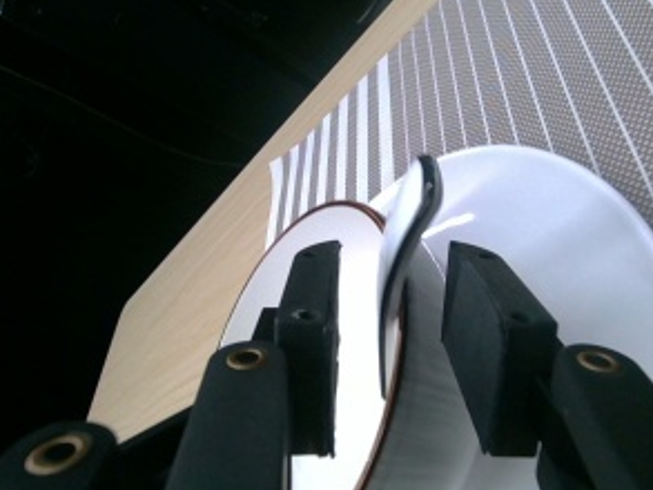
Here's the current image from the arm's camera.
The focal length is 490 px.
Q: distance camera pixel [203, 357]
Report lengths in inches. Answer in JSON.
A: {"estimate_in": 16}
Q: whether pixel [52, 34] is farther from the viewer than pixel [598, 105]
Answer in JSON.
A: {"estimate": true}
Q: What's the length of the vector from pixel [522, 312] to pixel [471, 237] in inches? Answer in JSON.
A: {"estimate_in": 5}
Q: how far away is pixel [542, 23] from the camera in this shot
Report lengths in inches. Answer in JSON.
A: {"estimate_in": 9}
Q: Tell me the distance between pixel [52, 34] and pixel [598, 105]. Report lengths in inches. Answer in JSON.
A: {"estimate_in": 62}
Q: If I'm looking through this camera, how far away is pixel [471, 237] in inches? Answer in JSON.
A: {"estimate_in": 8}
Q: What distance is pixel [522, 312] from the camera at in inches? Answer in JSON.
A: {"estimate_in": 3}
